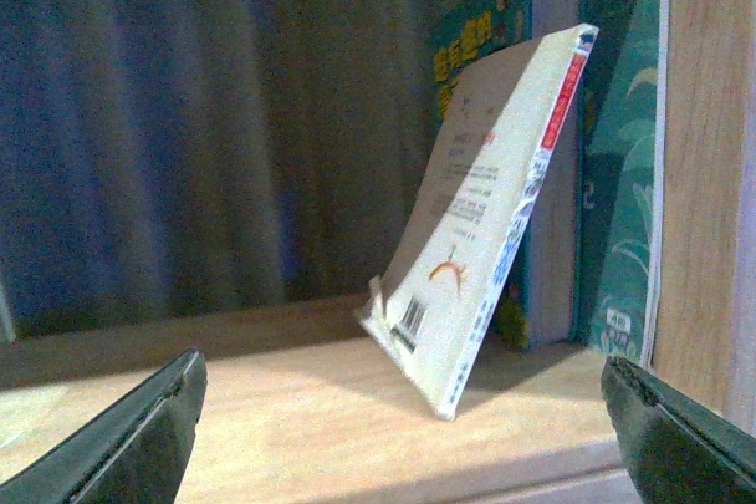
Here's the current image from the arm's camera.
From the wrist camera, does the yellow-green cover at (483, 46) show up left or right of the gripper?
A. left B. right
B

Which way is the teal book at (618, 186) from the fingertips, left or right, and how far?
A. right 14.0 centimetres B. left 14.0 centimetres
A

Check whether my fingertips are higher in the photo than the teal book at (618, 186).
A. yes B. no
B

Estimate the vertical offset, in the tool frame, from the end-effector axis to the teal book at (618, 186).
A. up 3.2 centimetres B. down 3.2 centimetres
B

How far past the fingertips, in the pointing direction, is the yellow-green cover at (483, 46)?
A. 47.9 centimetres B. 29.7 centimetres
B

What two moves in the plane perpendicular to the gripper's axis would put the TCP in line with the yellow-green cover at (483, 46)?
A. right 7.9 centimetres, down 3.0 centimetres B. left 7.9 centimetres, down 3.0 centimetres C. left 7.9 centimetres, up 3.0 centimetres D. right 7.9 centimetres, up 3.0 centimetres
D

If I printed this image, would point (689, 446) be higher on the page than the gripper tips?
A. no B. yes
A

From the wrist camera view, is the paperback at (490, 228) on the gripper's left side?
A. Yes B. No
B

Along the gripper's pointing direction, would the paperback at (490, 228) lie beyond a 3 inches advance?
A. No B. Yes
B

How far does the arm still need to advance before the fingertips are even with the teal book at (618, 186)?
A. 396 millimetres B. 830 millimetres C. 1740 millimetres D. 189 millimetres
D

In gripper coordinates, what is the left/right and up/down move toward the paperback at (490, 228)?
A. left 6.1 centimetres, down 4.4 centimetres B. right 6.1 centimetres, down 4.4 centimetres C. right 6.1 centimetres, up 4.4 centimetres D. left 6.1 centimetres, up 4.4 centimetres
B

